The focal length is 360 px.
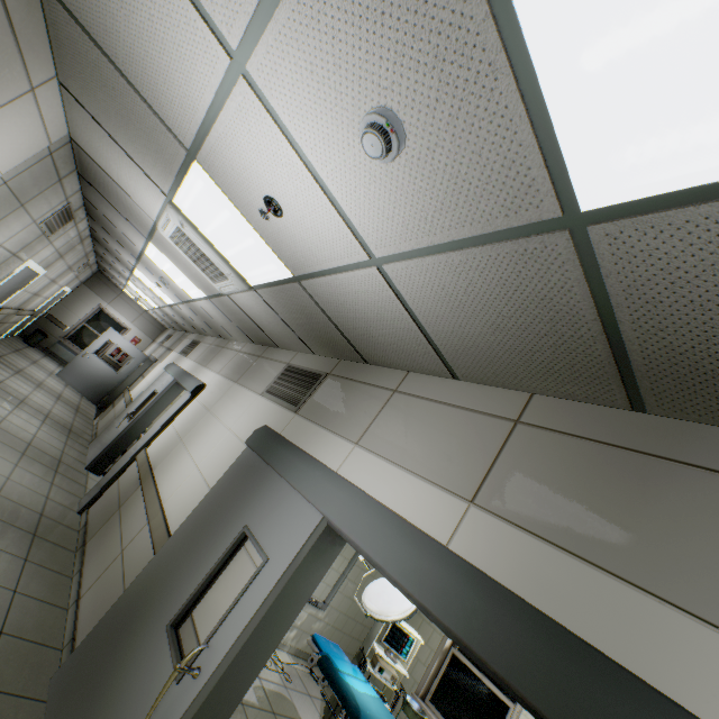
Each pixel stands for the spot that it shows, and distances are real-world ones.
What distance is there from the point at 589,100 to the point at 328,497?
6.89 ft

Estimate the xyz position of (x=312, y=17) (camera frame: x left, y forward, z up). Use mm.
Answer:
(144, 1111, 1057)

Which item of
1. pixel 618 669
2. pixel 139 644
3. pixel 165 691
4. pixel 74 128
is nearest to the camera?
pixel 618 669

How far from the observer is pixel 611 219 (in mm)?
1043

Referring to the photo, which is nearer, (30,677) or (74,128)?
(30,677)

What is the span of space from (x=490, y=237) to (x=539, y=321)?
1.42 feet

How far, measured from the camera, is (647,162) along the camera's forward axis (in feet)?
2.88

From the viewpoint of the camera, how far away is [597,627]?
119cm

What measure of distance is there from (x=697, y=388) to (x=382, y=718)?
4.30 metres

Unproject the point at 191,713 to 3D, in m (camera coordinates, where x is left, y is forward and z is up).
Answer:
(0.85, 1.82, -1.80)

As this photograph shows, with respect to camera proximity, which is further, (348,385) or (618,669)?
(348,385)

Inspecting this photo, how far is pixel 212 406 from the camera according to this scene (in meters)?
4.91

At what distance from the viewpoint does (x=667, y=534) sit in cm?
125

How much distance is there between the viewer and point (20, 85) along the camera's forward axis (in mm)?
2426

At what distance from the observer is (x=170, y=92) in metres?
1.88

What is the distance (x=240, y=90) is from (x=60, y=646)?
4.27 metres

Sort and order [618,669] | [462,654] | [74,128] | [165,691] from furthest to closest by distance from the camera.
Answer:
[462,654]
[74,128]
[165,691]
[618,669]

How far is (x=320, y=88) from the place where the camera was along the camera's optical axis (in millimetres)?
1290

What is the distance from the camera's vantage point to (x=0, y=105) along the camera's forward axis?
244 cm

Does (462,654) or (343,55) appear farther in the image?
(462,654)

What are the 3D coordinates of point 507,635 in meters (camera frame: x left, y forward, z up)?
(-0.50, 1.22, -0.93)

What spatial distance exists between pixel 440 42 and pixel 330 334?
2.37 m

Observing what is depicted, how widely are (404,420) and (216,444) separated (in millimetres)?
2505
